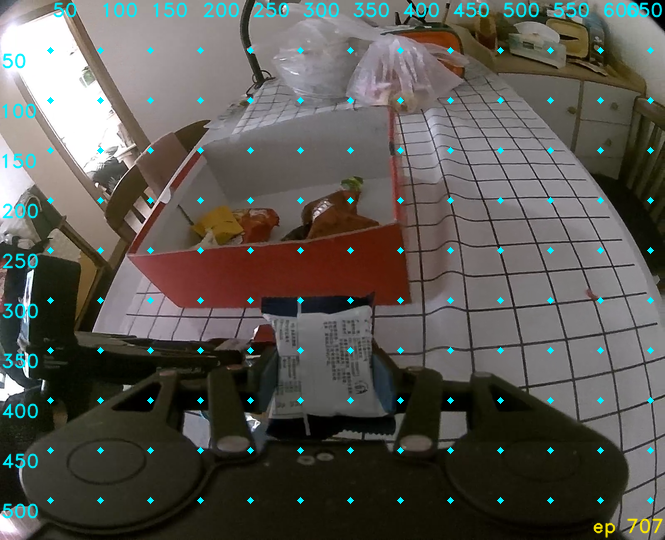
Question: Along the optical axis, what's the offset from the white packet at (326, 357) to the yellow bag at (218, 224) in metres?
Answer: 0.228

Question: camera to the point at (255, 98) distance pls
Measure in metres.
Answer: 0.746

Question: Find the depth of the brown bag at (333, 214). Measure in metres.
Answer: 0.301

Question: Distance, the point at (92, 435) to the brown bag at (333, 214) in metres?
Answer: 0.279

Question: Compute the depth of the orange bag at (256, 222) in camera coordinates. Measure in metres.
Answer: 0.359

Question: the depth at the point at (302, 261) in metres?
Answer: 0.236

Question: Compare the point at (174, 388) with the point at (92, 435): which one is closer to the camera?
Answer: point at (92, 435)

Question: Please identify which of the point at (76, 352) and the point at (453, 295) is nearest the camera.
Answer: point at (76, 352)

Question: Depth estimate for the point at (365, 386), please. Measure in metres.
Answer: 0.126

